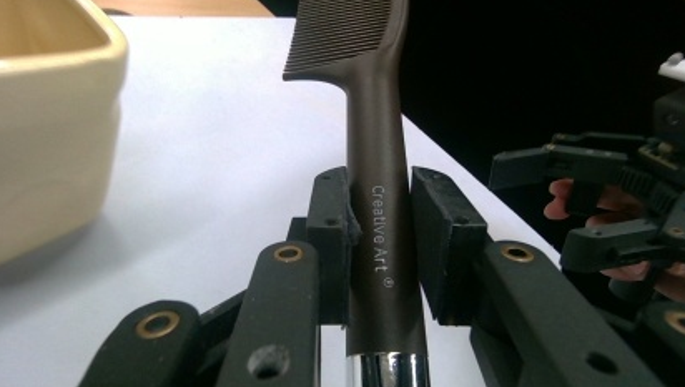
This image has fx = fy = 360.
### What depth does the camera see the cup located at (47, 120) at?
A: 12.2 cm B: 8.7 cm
A

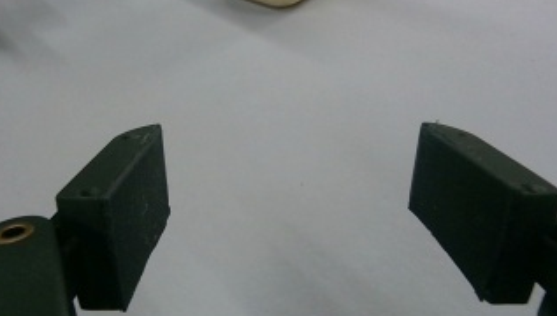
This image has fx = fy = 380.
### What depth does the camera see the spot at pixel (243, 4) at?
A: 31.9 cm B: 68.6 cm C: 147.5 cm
A

